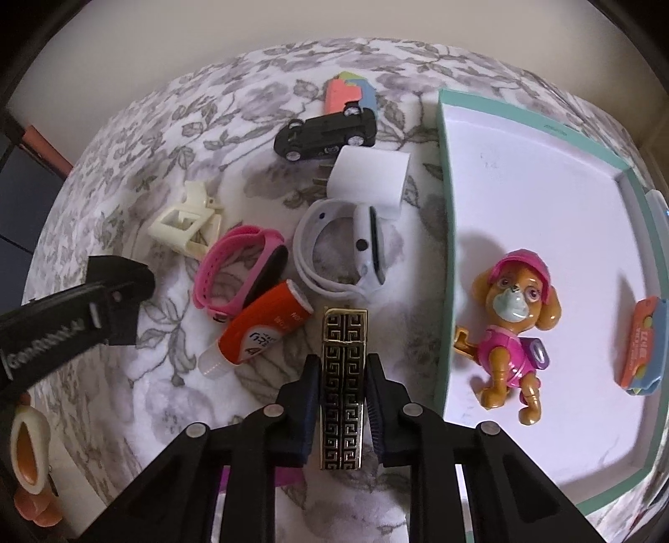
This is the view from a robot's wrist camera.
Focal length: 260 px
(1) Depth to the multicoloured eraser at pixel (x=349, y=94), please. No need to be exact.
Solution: Around 17 centimetres.
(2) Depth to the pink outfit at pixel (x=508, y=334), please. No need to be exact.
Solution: Around 10 centimetres.
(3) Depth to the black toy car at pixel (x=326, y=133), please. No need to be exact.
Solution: Around 15 centimetres.
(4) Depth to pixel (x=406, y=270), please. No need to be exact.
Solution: Around 14 centimetres.
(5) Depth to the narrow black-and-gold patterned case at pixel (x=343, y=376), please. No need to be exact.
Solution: Around 11 centimetres.
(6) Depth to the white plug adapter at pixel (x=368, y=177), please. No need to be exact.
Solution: Around 13 centimetres.
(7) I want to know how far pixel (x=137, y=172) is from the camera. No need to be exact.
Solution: Around 22 centimetres.
